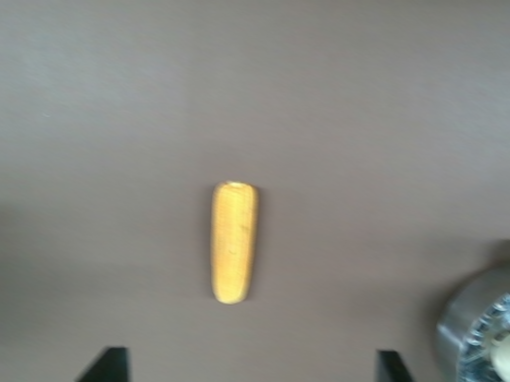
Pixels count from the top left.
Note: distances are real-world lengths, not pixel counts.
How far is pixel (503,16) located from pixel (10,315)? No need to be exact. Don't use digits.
seventy-six centimetres
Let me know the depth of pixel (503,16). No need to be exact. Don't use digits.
fifty-one centimetres
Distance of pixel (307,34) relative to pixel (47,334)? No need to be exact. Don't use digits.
fifty-three centimetres
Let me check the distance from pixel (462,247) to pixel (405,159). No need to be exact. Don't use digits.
fourteen centimetres
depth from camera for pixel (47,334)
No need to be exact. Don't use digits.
fifty-nine centimetres
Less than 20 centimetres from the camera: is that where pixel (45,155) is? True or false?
false
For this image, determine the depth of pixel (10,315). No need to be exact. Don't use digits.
fifty-nine centimetres
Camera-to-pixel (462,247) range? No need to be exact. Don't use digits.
fifty-five centimetres
